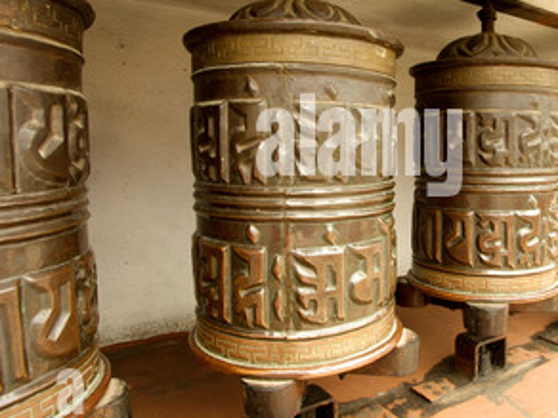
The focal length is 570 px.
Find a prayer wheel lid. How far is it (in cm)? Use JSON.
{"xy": [293, 16], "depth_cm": 57.7}
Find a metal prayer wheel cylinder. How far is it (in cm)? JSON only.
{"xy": [299, 218], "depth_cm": 56.3}
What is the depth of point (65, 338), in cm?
46.9
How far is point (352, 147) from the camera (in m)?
0.579
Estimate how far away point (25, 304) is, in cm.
44.3
